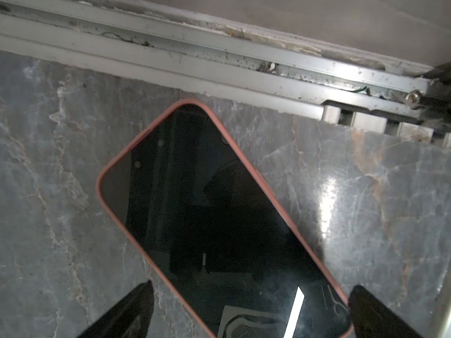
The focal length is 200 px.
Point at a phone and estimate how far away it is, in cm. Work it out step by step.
Position in the image: (183, 191)
Opposite edges: (172, 288), (280, 204)
Size in the image = sqrt((280 - 172)**2 + (288 - 204)**2) = 137 px
Actual size ~ 7.4 cm
Depth = focal length * actual size / size in the image = 200 * 7.4 / 137 = 10.8 cm
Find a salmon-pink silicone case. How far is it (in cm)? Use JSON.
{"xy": [191, 101], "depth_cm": 9.8}
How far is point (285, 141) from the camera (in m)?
0.11
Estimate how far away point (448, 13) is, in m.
0.10
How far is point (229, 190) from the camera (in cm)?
10.4
